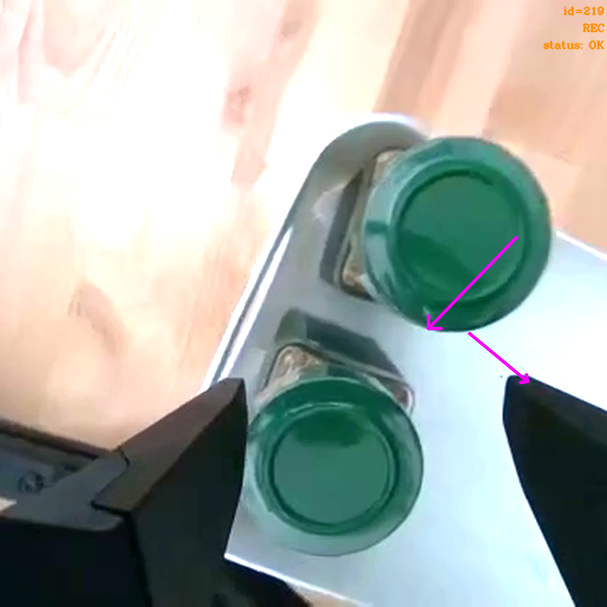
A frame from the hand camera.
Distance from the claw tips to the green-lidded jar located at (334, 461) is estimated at 2.6 cm.
